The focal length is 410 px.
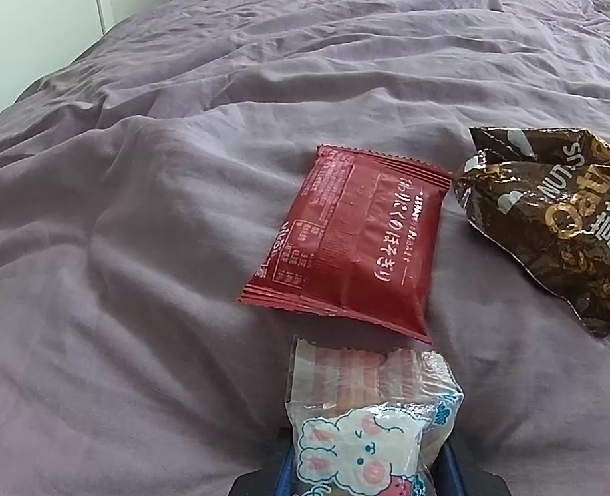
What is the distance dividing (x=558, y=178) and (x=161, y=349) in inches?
5.70

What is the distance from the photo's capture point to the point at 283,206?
0.143 meters

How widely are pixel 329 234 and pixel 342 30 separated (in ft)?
0.840

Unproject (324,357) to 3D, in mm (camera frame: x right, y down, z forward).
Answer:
(5, 29, 107)

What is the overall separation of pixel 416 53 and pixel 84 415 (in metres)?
0.298

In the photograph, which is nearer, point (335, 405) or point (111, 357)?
point (335, 405)

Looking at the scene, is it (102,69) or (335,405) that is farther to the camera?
(102,69)

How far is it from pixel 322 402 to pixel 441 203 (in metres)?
0.089

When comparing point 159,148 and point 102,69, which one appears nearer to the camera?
point 159,148

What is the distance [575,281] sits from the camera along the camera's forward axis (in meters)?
0.115

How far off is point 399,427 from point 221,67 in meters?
0.260

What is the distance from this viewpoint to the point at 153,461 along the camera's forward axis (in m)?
0.094

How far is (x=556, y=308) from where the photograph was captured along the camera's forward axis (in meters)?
0.115

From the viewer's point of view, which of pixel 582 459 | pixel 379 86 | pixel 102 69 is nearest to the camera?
pixel 582 459

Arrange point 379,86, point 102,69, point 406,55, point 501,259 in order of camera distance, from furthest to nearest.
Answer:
point 102,69 > point 406,55 > point 379,86 > point 501,259

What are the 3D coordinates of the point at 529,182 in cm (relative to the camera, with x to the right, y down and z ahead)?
(7.7, -2.6, 12.7)

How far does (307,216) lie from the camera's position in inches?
5.05

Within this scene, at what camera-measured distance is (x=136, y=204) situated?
0.161 m

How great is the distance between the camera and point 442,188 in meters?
0.153

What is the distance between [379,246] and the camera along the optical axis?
0.121 m

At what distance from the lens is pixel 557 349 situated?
0.104m

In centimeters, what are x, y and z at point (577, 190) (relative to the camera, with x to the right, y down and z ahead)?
(9.3, -2.5, 11.9)

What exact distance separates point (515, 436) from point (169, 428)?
3.69 inches
